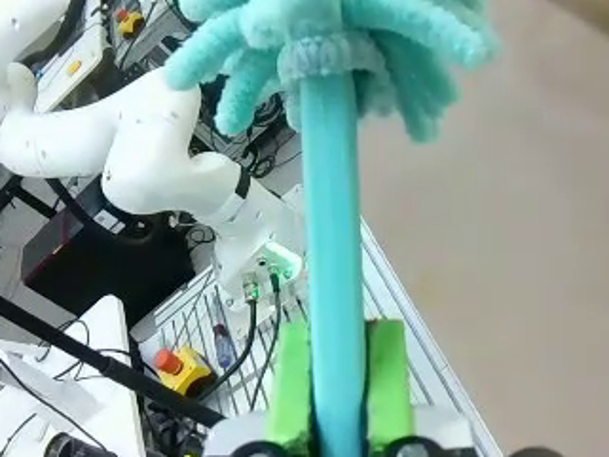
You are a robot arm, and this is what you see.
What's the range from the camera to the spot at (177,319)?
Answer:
Approx. 134.5 centimetres
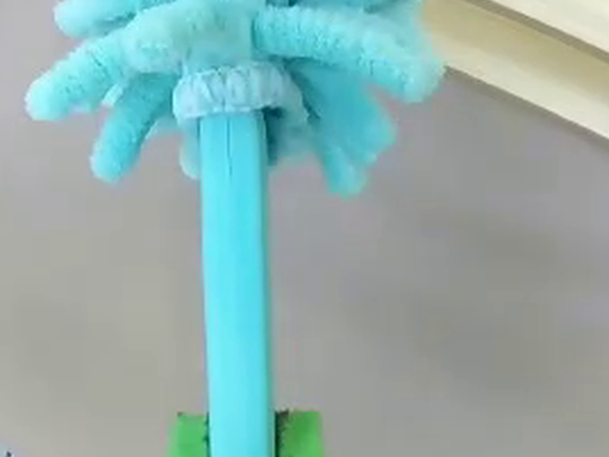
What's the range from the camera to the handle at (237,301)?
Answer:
Approx. 12.9 centimetres
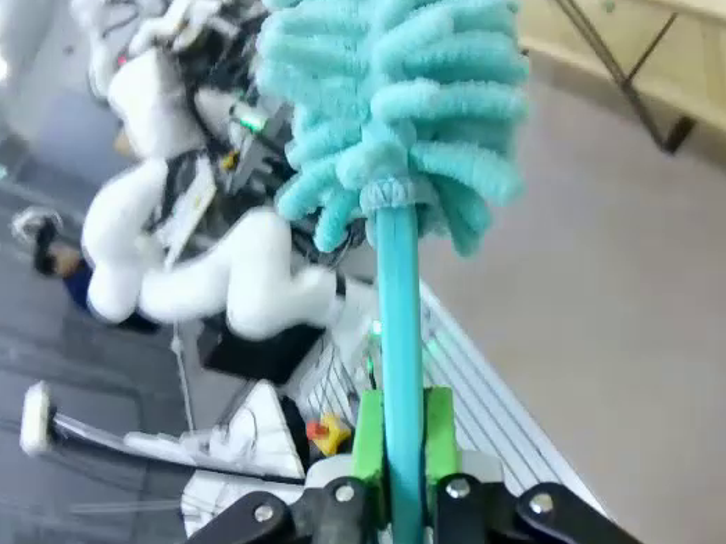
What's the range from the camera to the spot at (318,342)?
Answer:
Approx. 263.6 centimetres
